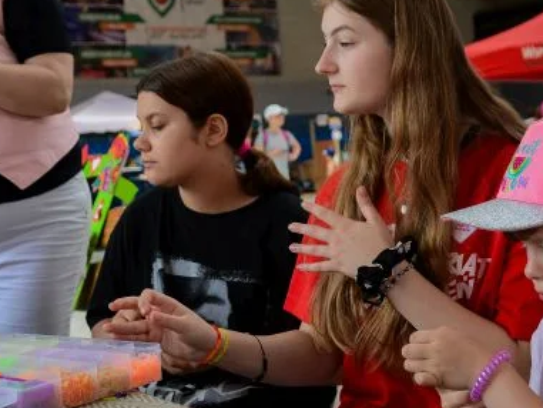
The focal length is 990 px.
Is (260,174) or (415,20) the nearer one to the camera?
(415,20)

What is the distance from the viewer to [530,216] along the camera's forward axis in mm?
1093

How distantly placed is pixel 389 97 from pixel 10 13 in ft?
2.88

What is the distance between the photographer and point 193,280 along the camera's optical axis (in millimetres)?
1905

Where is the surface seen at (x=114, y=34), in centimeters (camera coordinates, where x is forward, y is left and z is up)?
(1148, 180, 194)

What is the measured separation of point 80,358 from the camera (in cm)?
122

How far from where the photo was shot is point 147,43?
11.8 m

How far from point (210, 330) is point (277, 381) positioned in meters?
0.17

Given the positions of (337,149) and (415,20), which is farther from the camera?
(337,149)

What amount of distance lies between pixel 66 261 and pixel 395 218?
825 millimetres

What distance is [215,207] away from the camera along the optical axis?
6.50 ft

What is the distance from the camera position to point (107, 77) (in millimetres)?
11628

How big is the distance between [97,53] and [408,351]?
10765 mm

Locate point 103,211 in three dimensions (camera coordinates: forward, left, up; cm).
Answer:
(500, 85, -4)

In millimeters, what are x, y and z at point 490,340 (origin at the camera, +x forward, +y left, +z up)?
(1288, -285, -177)

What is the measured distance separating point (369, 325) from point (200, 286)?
0.55 meters

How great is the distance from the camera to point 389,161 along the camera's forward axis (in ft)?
4.82

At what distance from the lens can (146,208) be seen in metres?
2.06

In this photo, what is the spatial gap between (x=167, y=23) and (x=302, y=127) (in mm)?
2224

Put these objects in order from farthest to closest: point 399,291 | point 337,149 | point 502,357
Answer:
point 337,149 → point 399,291 → point 502,357

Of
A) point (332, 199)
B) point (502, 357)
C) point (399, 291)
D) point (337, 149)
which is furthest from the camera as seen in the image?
point (337, 149)

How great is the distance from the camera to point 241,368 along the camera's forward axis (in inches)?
61.3
